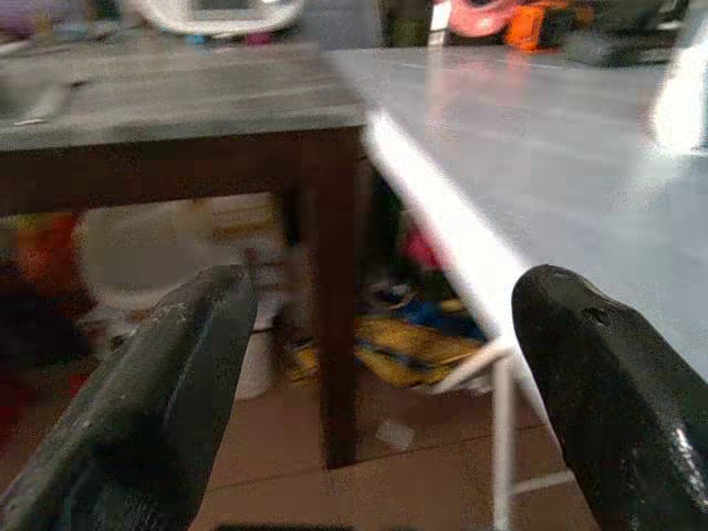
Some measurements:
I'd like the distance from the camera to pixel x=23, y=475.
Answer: 0.055 metres
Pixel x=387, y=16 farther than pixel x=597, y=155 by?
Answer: 0.561 metres
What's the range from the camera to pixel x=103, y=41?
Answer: 0.810 metres
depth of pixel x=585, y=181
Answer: 0.302 metres
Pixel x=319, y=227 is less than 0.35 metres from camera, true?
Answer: no
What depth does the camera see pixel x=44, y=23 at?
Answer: 0.799 metres
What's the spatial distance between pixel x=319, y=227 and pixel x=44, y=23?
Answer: 0.696 metres
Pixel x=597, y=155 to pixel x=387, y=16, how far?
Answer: 0.709 metres
